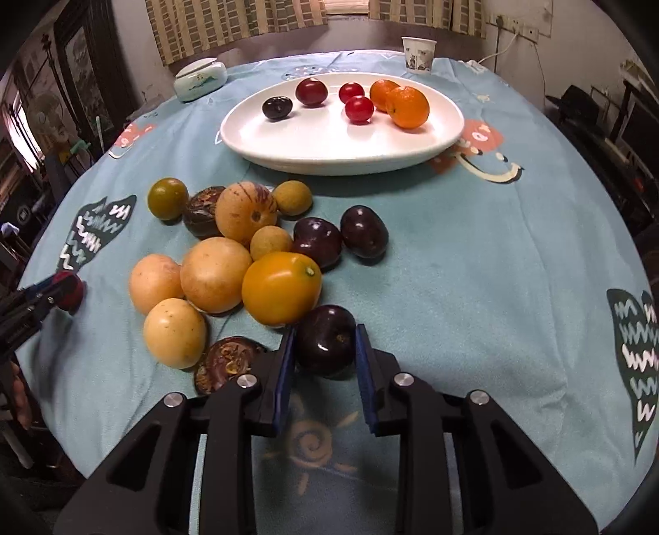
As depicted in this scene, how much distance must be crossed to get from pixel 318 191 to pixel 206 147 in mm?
185

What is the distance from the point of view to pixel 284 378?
0.272ft

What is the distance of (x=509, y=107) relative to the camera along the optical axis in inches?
10.07

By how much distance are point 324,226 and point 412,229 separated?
0.062 metres

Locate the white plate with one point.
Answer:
(288, 152)

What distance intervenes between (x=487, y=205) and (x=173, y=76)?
1.650m

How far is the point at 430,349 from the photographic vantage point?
0.117m

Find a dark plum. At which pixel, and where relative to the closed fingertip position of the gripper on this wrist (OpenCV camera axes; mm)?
(325, 340), offset (-2, -6, -22)

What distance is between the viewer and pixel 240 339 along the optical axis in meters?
0.115

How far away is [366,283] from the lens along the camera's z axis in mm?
144

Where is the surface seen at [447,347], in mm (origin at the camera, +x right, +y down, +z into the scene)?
(63, 41, 116)

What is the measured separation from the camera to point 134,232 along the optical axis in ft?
0.641

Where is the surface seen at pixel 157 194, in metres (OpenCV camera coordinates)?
(-0.144, -0.064, 0.175)

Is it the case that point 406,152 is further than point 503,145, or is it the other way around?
point 503,145

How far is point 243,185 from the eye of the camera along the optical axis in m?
0.147

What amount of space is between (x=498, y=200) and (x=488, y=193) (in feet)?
0.035

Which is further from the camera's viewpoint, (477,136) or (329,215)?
(477,136)

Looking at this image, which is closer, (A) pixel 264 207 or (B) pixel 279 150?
(A) pixel 264 207

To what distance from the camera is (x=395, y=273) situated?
14.5cm
